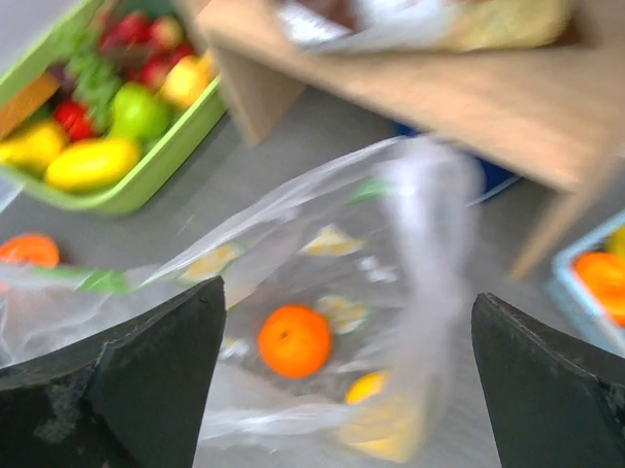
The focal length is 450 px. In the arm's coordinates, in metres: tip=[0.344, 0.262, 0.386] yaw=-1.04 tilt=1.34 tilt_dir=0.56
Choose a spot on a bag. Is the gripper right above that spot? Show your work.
Bag: at (328, 25)
Going straight down, the gripper lands at: (380, 413)
Offset right in the picture ≈ -0.021 m
Offset up in the picture ≈ 0.236 m
Picture right, in the arm's axes = (cos(yaw), sin(yaw)) = (cos(-1.04), sin(-1.04)) = (0.506, -0.862)
Picture up, in the arm's axes = (-sin(yaw), cos(yaw)) = (0.862, 0.506)
Move = offset right · picture right + offset up · picture up = -0.021 · (0.506, -0.862) + 0.236 · (0.862, 0.506) = (0.193, 0.138) m
New position = tip + move = (0.344, 0.262) + (0.193, 0.138) = (0.537, 0.400) m
Distance to move = √(0.193² + 0.138²) = 0.237 m
Lined up (within 0.02 m)? 0.237 ≥ 0.02, so no
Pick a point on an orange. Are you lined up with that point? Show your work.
Orange: at (295, 340)
Going straight down, the gripper lands at: (380, 413)
Offset right in the picture ≈ -0.079 m
Offset up in the picture ≈ 0.060 m
Picture right, in the arm's axes = (cos(yaw), sin(yaw)) = (cos(-1.04), sin(-1.04)) = (0.506, -0.862)
Picture up, in the arm's axes = (-sin(yaw), cos(yaw)) = (0.862, 0.506)
Move = offset right · picture right + offset up · picture up = -0.079 · (0.506, -0.862) + 0.060 · (0.862, 0.506) = (0.012, 0.098) m
New position = tip + move = (0.344, 0.262) + (0.012, 0.098) = (0.356, 0.360) m
Distance to move = √(0.012² + 0.098²) = 0.099 m
Lined up (within 0.02 m)? 0.099 ≥ 0.02, so no
